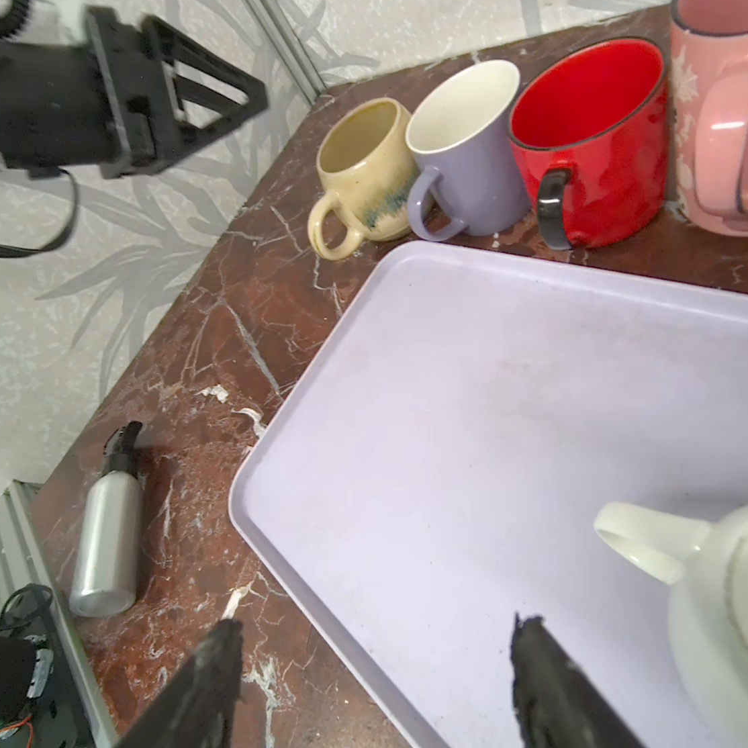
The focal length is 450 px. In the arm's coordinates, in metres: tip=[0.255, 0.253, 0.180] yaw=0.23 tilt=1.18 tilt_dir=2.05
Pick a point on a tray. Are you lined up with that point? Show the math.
Tray: at (440, 393)
Going straight down, the gripper lands at: (551, 696)
Error right in the picture ≈ -0.035 m
Error up in the picture ≈ 0.170 m
Picture right, in the arm's axes = (cos(yaw), sin(yaw)) = (cos(0.23), sin(0.23)) = (0.974, 0.228)
Picture up, in the arm's axes = (-sin(yaw), cos(yaw)) = (-0.228, 0.974)
Move = error right × picture right + error up × picture up = -0.035 × (0.974, 0.228) + 0.170 × (-0.228, 0.974) = (-0.073, 0.158) m
Goal = tip + move = (0.255, 0.253) + (-0.073, 0.158) = (0.182, 0.411) m
Length of the move = √((-0.073)² + 0.158²) = 0.174 m
Lined up (within 0.02 m)? 0.174 ≥ 0.02, so no
